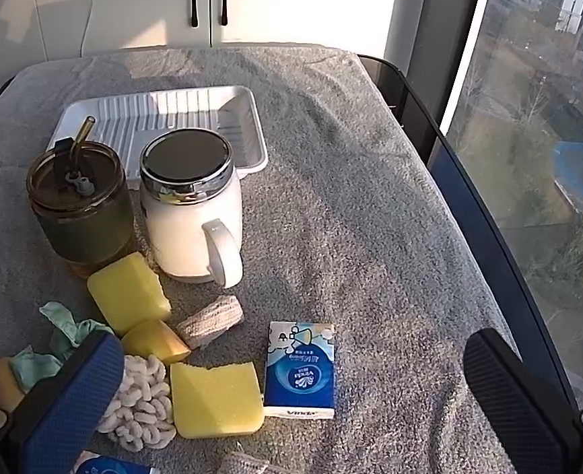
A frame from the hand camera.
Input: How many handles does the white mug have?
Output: Just one
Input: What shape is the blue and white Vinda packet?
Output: A rectangle
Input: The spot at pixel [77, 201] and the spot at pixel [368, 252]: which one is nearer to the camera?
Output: The spot at pixel [77, 201] is closest.
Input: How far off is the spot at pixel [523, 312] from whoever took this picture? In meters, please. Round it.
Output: It's 0.38 m away.
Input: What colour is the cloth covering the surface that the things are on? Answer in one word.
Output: Grey
